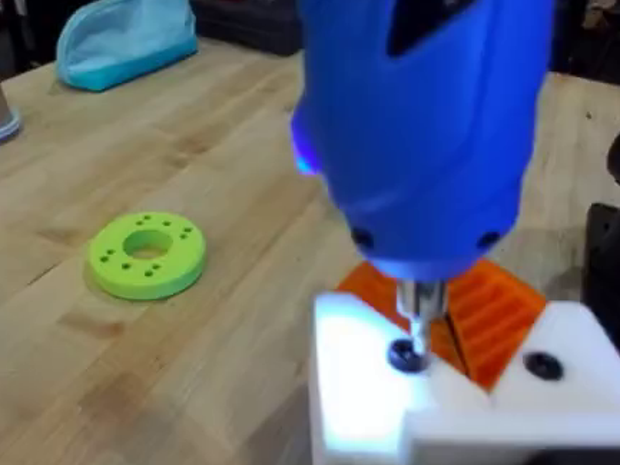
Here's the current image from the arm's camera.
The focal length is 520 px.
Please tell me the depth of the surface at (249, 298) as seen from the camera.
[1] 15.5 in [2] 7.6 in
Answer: 1
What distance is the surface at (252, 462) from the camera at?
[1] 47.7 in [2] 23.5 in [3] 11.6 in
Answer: 3
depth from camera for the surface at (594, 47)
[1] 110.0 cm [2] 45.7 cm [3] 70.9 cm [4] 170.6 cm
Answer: 4
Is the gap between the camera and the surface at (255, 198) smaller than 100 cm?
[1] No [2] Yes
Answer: 2
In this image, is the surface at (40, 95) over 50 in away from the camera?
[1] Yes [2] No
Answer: 2
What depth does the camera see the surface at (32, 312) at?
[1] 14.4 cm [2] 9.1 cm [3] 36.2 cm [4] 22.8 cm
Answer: 3
